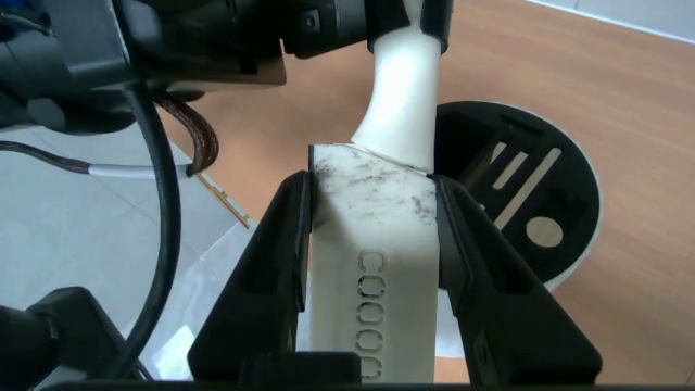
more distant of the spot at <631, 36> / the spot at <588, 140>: the spot at <631, 36>
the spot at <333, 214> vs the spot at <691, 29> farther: the spot at <691, 29>
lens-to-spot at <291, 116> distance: 619 mm
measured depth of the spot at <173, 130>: 673 mm
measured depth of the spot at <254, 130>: 619 mm
